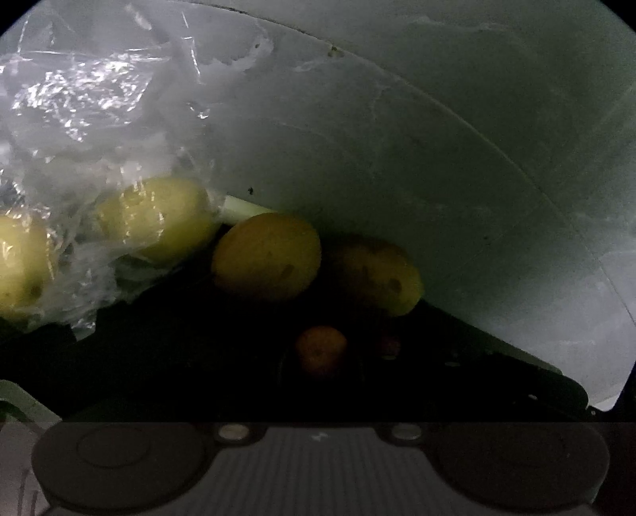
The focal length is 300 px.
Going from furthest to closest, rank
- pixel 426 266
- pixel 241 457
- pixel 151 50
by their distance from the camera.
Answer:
pixel 426 266
pixel 151 50
pixel 241 457

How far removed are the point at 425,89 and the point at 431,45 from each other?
0.108 feet

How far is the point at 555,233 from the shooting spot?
221mm

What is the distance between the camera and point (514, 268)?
0.869ft

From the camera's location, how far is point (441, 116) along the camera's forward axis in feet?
0.554

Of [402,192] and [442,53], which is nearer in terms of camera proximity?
[442,53]

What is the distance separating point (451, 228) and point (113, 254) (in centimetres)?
26.1

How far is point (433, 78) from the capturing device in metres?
0.148

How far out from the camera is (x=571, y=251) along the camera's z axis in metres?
0.233

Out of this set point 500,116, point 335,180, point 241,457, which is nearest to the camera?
point 241,457

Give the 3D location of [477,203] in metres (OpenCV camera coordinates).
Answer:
(0.132, -0.060, 0.219)

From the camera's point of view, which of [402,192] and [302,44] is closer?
[302,44]

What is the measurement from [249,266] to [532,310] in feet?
1.173

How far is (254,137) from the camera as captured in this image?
19.9cm

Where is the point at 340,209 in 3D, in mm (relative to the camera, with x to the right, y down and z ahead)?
(16, -55, 247)

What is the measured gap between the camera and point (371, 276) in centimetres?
21.9

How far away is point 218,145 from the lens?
0.670 ft

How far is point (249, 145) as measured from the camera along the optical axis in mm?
204

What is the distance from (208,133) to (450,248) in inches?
9.35

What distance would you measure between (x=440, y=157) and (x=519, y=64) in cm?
9.9

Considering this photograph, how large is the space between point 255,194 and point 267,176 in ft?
0.075

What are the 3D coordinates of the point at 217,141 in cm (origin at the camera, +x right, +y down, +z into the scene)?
(-8.1, -10.3, 20.1)

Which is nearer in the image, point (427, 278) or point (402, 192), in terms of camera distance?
point (402, 192)
